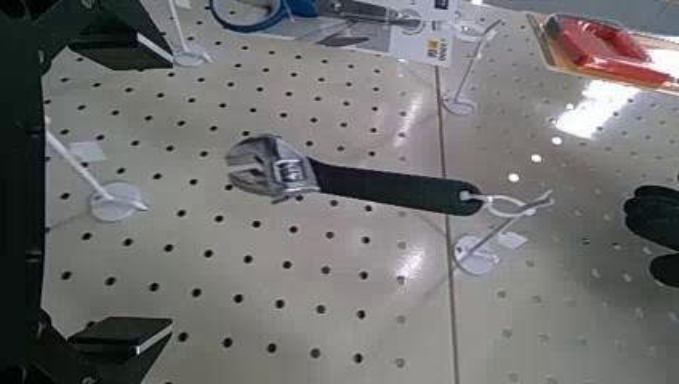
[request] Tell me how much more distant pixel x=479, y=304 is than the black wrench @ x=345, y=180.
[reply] The gap is 0.071 m.
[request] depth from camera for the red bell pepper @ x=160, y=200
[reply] There isn't a red bell pepper in this view.
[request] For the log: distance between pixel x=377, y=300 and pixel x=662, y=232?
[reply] Just about 0.189 m.
